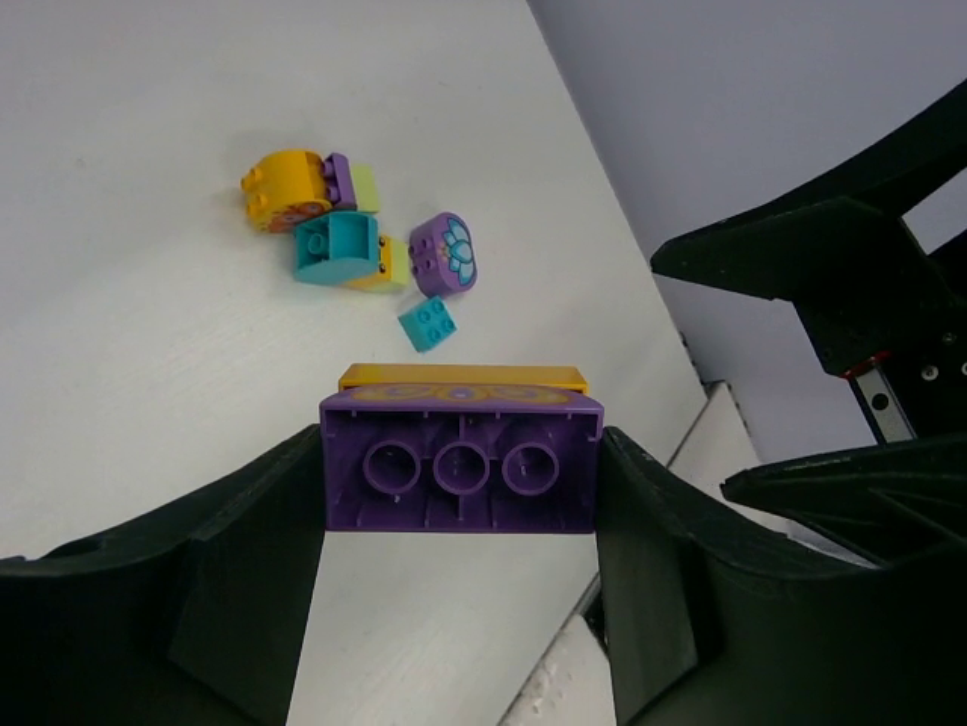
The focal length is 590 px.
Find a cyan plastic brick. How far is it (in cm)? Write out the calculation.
Location: (428, 324)
Endpoints: (408, 336), (448, 312)
Size in the image = sqrt((448 - 408)^2 + (336 - 312)^2) = 47 px
True size ≈ 3.6 cm
Distance from the camera = focal length * true size / size in the image = 590 * 3.6 / 47 = 45.2 cm
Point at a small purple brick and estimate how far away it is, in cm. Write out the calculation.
Location: (441, 245)
Endpoints: (432, 218), (451, 293)
Size in the image = sqrt((451 - 432)^2 + (293 - 218)^2) = 77 px
True size ≈ 5.8 cm
Distance from the camera = focal length * true size / size in the image = 590 * 5.8 / 77 = 44.4 cm
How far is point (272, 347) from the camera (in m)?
0.383
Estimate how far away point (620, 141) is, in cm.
68.4
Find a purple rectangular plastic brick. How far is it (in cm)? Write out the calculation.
Location: (340, 192)
Endpoints: (332, 153), (344, 209)
Size in the image = sqrt((344 - 332)^2 + (209 - 153)^2) = 57 px
True size ≈ 3.4 cm
Distance from the camera = focal length * true size / size in the image = 590 * 3.4 / 57 = 35.2 cm
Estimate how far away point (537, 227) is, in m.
0.572
